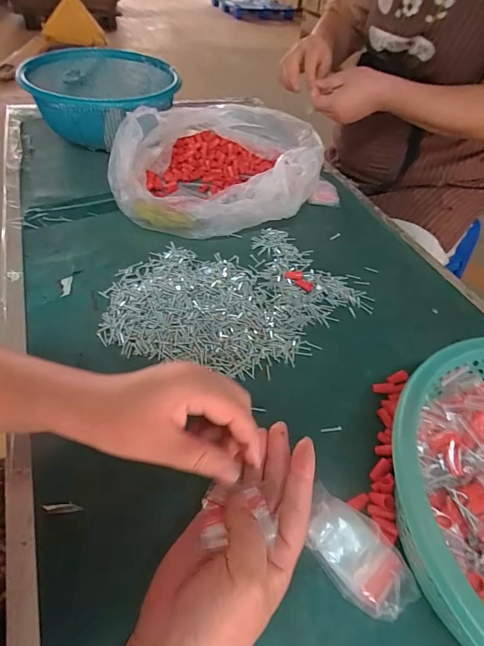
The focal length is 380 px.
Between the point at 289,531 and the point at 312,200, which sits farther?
the point at 312,200

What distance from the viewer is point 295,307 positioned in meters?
0.48

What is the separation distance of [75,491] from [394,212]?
737 mm

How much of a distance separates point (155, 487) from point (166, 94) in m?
0.70

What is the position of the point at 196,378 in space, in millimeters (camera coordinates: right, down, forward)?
(-31, 38, 253)

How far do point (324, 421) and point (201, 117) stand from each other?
60.3cm

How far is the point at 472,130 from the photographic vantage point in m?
0.64

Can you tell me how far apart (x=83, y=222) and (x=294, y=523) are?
0.53 meters

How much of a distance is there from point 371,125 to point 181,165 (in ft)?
1.24

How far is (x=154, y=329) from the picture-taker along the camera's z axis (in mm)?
431

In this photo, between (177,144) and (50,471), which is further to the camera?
(177,144)

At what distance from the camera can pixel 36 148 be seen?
74.1 centimetres

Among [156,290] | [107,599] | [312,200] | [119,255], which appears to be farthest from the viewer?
[312,200]

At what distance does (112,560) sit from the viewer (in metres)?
0.31

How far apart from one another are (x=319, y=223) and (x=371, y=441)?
0.39 m

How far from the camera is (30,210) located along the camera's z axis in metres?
0.60

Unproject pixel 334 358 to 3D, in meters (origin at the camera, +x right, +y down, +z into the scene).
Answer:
(0.108, 0.041, 0.441)

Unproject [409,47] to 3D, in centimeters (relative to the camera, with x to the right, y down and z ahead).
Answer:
(30.2, -49.8, 67.8)

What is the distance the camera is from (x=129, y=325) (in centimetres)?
43.9

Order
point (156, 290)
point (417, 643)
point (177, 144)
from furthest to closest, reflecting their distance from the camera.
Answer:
1. point (177, 144)
2. point (156, 290)
3. point (417, 643)

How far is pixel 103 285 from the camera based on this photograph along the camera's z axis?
494mm

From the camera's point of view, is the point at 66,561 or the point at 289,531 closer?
the point at 289,531

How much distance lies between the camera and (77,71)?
3.045 feet
